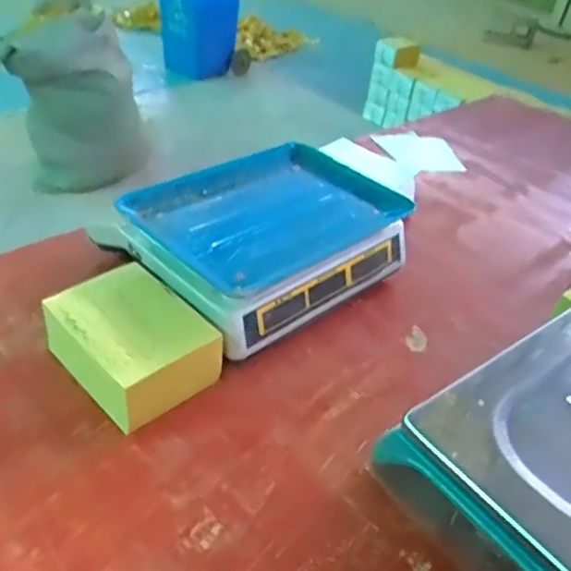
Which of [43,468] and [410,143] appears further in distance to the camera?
[410,143]

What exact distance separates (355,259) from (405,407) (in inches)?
7.71

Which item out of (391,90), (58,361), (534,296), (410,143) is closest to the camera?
(58,361)

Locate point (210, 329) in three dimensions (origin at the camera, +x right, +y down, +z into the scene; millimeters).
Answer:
(-77, 45, 599)

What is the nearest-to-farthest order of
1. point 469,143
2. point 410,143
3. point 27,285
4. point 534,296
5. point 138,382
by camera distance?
point 138,382 < point 27,285 < point 534,296 < point 410,143 < point 469,143

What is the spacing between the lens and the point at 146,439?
0.576 meters

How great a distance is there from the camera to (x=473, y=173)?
1.123 meters

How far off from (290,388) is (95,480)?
223 mm

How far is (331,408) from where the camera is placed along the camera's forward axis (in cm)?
62.5

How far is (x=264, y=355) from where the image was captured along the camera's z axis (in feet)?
2.199

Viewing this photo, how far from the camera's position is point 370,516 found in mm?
530

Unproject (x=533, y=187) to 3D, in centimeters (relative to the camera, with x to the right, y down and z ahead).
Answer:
(50.0, -19.8, 117.7)

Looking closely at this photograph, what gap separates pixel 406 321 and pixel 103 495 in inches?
16.77

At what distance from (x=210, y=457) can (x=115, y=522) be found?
10.3 cm

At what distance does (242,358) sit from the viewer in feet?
2.110

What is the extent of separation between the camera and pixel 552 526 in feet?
1.485

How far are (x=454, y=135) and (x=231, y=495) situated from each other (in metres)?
1.048

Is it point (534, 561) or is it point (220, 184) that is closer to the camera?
point (534, 561)

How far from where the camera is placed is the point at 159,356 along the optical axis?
22.52 inches

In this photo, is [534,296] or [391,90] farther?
[391,90]

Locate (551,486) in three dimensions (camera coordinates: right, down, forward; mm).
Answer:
(207, 156, 455)

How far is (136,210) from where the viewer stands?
0.694m

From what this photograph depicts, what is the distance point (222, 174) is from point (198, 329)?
0.270m
